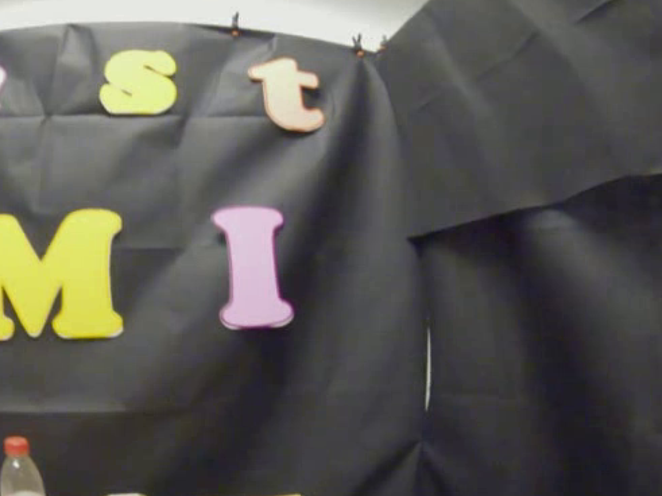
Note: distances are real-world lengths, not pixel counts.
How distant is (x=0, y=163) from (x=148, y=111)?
0.386 m

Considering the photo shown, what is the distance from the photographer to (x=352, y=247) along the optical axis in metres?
1.063

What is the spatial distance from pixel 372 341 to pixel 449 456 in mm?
367

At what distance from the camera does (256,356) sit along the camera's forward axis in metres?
0.918

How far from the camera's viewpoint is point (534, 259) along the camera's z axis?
2.674 ft

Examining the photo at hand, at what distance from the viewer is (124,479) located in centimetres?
71.5

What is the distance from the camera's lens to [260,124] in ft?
3.540

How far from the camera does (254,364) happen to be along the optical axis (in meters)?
0.912

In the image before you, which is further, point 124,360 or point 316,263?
point 316,263

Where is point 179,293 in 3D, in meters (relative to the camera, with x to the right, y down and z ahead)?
(-0.320, 0.107, 0.882)

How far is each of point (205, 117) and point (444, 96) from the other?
61.5cm

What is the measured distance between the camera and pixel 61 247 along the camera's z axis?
2.617 ft

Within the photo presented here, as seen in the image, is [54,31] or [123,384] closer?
[123,384]

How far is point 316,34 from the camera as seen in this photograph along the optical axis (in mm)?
1311

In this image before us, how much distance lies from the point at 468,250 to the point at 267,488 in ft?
2.595

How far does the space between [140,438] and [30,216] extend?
2.026 feet

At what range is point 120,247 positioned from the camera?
85.9 cm

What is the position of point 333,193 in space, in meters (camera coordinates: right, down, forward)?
(0.012, -0.157, 1.083)

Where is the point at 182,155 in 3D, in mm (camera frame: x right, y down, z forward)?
(-335, -265, 979)

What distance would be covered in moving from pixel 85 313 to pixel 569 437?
3.318ft

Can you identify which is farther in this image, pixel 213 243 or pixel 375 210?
pixel 375 210
